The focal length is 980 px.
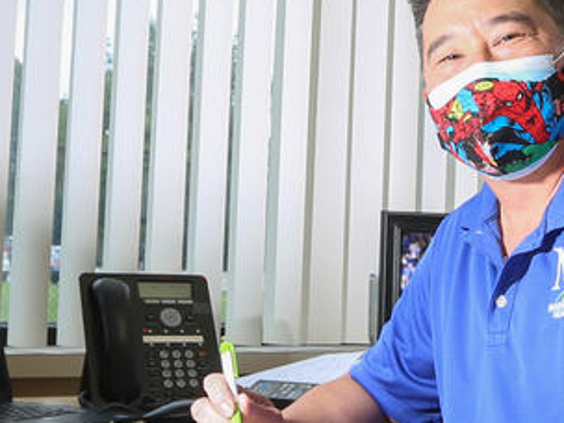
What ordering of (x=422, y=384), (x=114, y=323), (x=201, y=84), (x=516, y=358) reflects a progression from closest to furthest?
(x=516, y=358) < (x=422, y=384) < (x=114, y=323) < (x=201, y=84)

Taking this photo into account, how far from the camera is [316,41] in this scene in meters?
2.28

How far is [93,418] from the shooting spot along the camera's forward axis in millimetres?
1515

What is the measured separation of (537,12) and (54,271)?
107 centimetres

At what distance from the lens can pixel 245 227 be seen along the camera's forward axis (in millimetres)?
2149

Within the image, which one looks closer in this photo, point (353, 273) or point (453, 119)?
point (453, 119)

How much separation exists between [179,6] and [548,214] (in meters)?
1.08

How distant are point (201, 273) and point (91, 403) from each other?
461 mm

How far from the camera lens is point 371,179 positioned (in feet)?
7.61

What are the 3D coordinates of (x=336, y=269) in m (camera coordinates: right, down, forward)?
(0.12, 0.13, 2.26)

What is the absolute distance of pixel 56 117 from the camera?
192cm

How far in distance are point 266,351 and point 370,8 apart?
2.76 feet

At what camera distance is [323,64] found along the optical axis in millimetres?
2280

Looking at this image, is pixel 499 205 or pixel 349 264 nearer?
pixel 499 205

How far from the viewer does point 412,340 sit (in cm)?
144

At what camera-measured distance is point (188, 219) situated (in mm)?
2102

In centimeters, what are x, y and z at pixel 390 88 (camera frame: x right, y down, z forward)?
(26, -29, 237)

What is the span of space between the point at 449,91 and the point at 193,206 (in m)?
0.90

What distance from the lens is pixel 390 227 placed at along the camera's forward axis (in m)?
2.07

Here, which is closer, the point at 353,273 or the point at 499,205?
the point at 499,205

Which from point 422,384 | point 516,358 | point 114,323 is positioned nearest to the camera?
point 516,358

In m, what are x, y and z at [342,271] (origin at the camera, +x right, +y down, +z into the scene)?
(0.14, 0.14, 2.27)

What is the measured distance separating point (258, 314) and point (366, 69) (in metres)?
0.63
